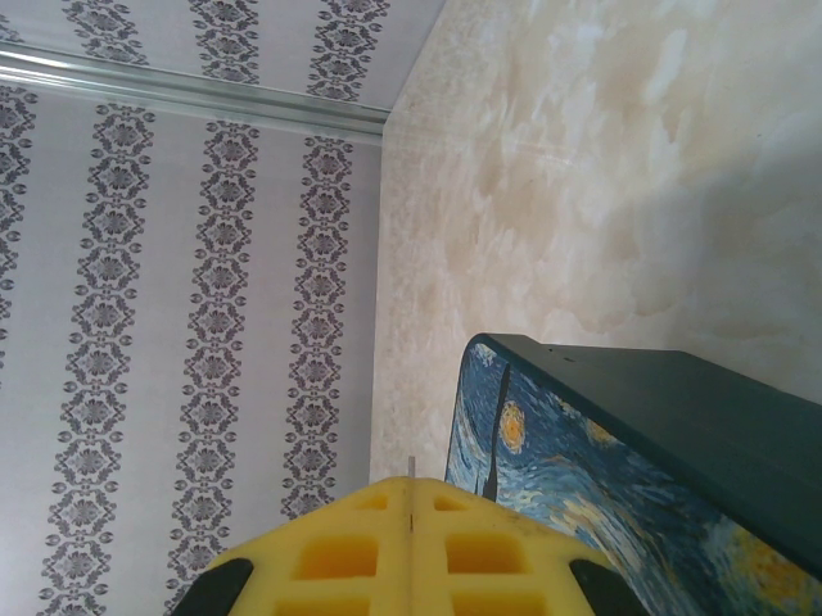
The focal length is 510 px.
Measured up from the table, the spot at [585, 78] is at 0 cm.
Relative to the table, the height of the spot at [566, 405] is 8 cm.
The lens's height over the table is 14 cm.
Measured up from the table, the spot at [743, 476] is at 7 cm.
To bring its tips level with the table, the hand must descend 11 cm.
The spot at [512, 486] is 8 cm above the table.
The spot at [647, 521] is 8 cm above the table.
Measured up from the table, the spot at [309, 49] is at 11 cm.
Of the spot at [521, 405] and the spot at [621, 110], the spot at [521, 405] is higher.
